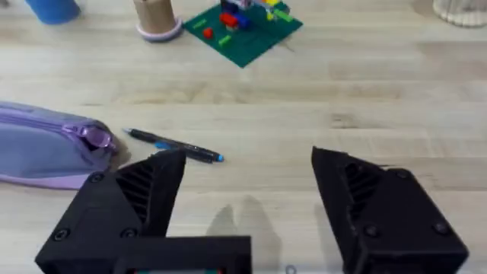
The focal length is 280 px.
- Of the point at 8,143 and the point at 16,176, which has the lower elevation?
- It's the point at 16,176.
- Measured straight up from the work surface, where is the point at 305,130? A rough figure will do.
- Its height is 0 inches.
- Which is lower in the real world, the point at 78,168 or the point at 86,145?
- It's the point at 78,168.
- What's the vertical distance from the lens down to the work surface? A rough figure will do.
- It's 13 inches up.
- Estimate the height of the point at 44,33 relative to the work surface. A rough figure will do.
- It's 0 inches up.
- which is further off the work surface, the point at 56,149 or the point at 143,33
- The point at 56,149 is higher.
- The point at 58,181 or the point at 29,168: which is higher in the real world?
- The point at 29,168 is higher.
